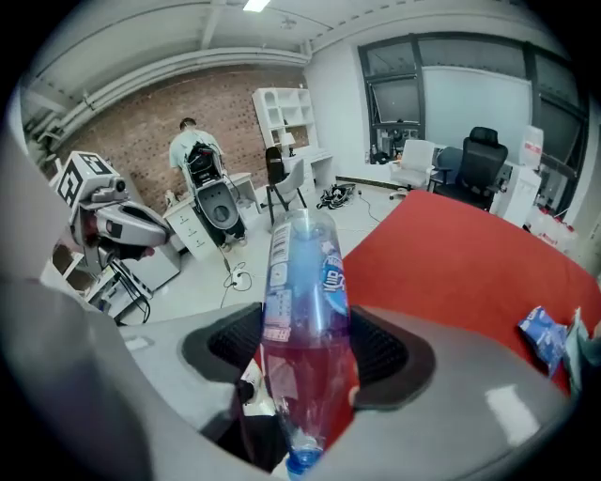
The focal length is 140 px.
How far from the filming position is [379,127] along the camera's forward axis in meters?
2.027

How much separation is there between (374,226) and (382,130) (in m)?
2.057

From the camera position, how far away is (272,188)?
4.450ft

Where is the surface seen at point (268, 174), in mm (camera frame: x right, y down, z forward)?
(-630, -1127, 2398)

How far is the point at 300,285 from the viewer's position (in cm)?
8.5

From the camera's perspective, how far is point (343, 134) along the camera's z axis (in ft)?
7.374

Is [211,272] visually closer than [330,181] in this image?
Yes

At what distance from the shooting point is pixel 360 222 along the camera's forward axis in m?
1.632

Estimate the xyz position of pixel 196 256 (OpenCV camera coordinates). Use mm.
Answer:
(-1433, 271, 1648)

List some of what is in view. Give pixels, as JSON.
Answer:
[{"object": "clear plastic bottle", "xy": [302, 309]}]

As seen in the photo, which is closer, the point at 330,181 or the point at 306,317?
the point at 306,317

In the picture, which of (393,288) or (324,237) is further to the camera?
(393,288)

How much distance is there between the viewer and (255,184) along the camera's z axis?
94.38 inches

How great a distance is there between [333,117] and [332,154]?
2.312 ft

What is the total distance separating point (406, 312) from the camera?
0.472ft

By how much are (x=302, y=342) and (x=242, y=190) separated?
2469 millimetres

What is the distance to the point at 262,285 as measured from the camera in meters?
1.211

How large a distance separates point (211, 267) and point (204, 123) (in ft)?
6.687
